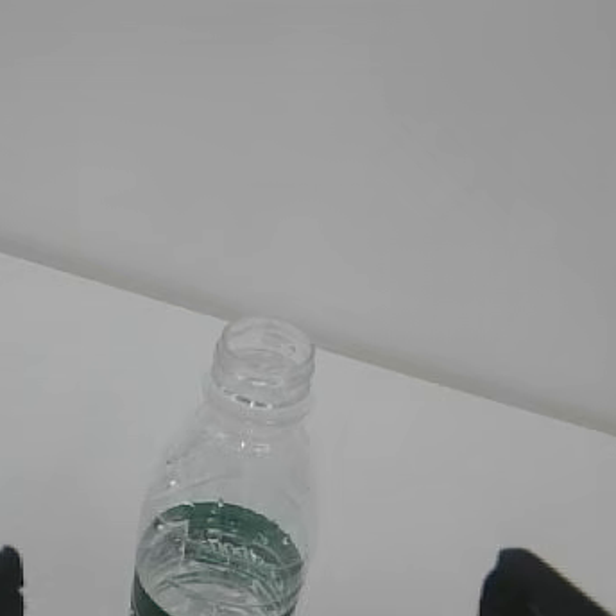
Work out how far the gripper fingertips are from the bottle located at (x=226, y=511).
It's 15.2 cm.
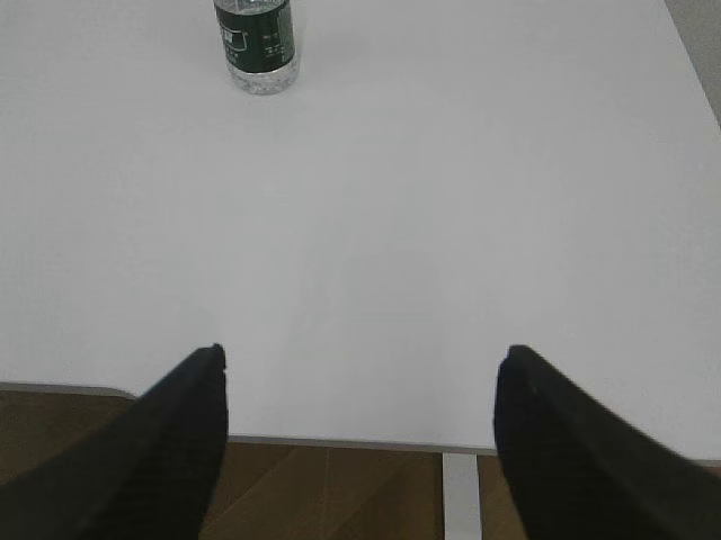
Work out how far the gripper fingertips are from the green label located at (x=259, y=44).
It's 37.1 cm.
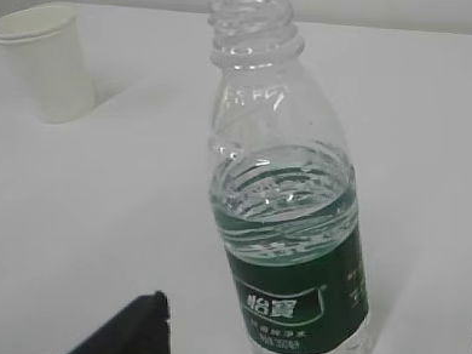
Work out how far the gripper fingertips are from the bottle located at (x=282, y=194).
It's 10.1 cm.
